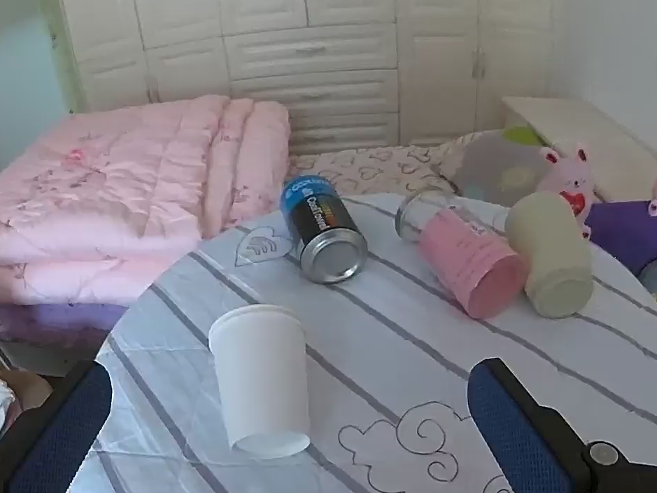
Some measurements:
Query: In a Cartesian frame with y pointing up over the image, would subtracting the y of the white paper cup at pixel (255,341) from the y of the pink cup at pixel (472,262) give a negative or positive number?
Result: positive
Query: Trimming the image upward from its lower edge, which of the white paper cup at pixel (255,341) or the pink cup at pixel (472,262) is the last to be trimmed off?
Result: the pink cup
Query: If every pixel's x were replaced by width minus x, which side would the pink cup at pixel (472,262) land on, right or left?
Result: left
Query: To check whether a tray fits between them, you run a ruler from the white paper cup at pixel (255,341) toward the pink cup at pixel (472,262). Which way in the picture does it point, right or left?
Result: right
